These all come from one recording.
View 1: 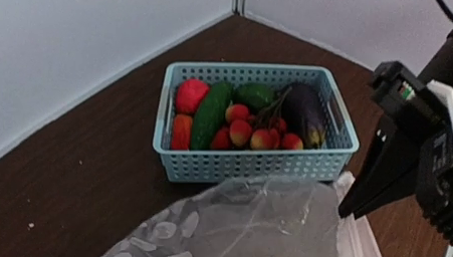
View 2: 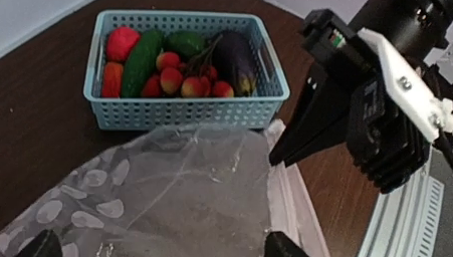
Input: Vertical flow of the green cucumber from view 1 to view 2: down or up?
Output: up
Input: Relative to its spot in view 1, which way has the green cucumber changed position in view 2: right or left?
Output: left
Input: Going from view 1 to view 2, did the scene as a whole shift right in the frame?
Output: no
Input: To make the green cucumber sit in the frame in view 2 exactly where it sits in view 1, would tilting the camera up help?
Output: yes
